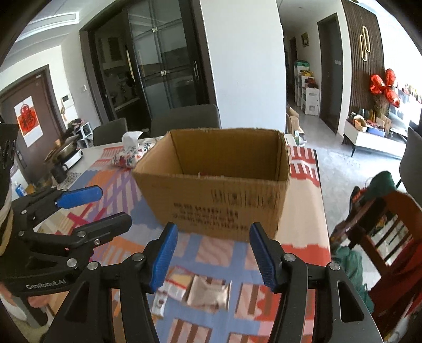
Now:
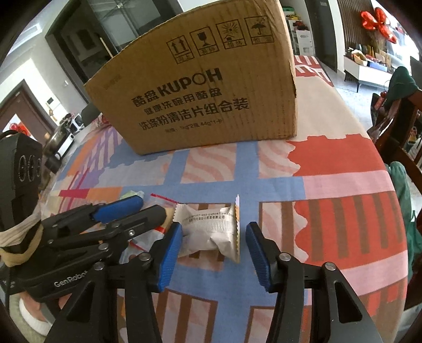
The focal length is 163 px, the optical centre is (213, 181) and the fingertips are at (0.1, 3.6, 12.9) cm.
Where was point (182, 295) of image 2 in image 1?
[192, 324]
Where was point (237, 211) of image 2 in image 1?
[229, 288]
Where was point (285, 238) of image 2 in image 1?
[251, 302]
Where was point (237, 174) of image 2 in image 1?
[232, 263]
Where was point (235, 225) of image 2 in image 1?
[228, 295]
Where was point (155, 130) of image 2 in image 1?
[182, 220]
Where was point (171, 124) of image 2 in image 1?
[195, 222]
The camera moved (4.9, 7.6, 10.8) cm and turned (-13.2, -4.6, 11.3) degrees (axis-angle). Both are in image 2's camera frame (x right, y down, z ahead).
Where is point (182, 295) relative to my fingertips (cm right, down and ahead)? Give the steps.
Same point in image 1: (192, 324)
Lens distortion: too large to triangulate
Depth by eye ≈ 11.1 cm
Right of the camera ≈ -2.6 cm
Down from the camera ≈ 9.6 cm
From the fingertips = (right, down, depth) - fingertips = (-2.6, 9.6, 11.1) - (0.1, 3.6, 12.9) = (-2.7, 6.0, -1.8) cm
Between the fingers? no
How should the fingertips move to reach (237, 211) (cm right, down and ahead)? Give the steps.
Same point in image 1: (229, 288)
Lens distortion: too large to triangulate
Depth by eye ≈ 11.9 cm
Right of the camera = (x - centre x) * depth / focal length = (237 - 213) * 11.9 / 163 = 1.8 cm
Down from the camera = (y - centre y) * depth / focal length = (211 - 181) * 11.9 / 163 = 2.2 cm
From the fingertips = (right, down, depth) - fingertips = (1.8, 2.2, 11.9) - (0.1, 3.6, 12.9) = (1.7, -1.4, -1.0) cm
Between the fingers? maybe
